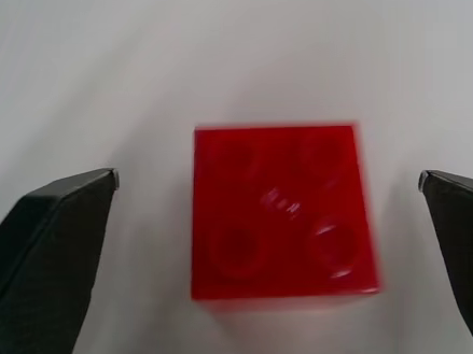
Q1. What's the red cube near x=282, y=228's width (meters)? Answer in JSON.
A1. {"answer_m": 0.032}

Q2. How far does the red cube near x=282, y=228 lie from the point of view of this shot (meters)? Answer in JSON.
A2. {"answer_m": 0.077}

